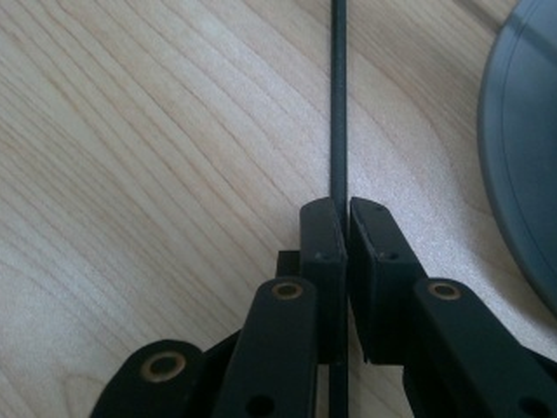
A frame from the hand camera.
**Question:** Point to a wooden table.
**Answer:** (114, 175)

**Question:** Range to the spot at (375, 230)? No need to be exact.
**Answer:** 8 cm.

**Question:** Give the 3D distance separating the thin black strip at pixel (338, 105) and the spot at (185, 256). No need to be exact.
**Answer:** 7 cm.

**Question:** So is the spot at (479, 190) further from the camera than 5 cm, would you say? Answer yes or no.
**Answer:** Yes.

